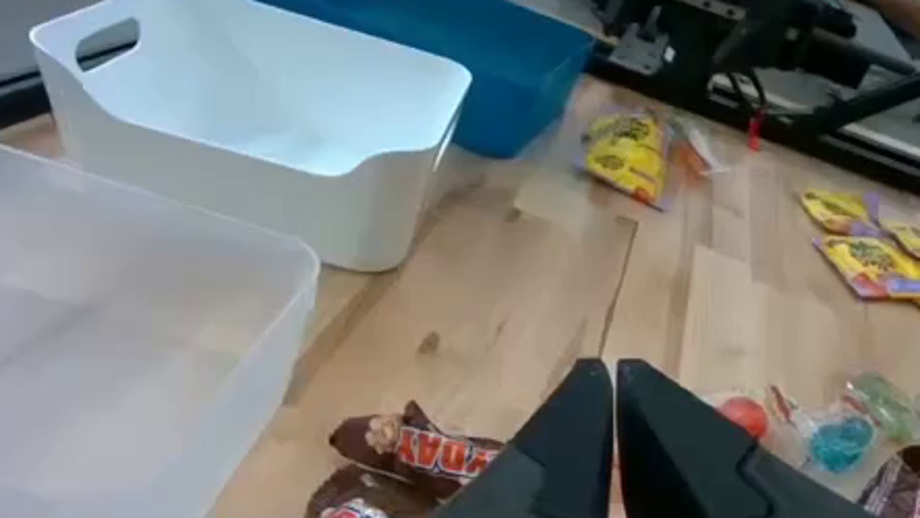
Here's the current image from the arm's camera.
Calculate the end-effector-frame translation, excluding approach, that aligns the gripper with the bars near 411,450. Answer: Slide 0.064 metres left and 0.096 metres down.
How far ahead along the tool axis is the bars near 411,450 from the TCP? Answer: That'd be 0.118 metres.
